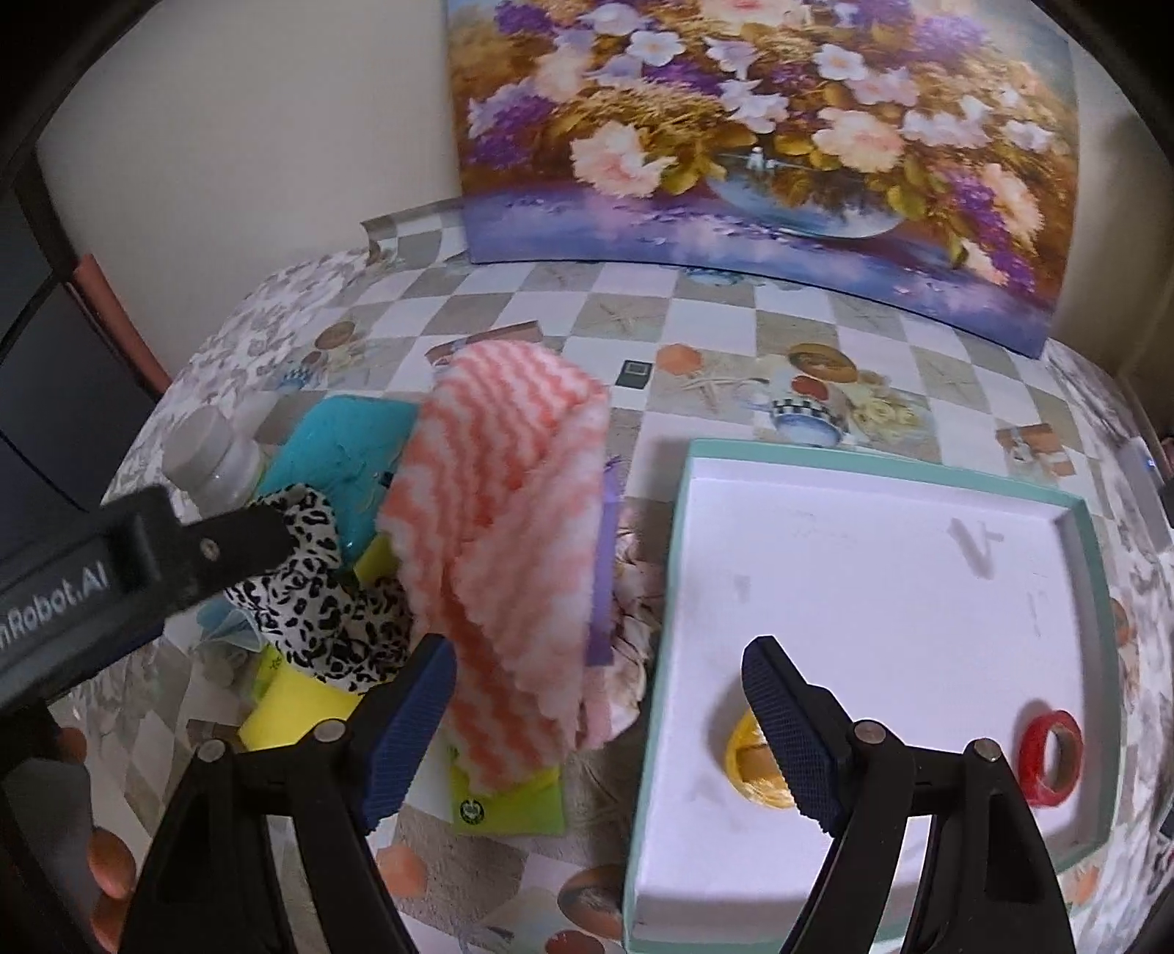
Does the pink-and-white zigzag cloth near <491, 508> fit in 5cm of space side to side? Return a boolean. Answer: False
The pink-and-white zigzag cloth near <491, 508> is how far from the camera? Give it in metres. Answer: The pink-and-white zigzag cloth near <491, 508> sits about 0.184m away.
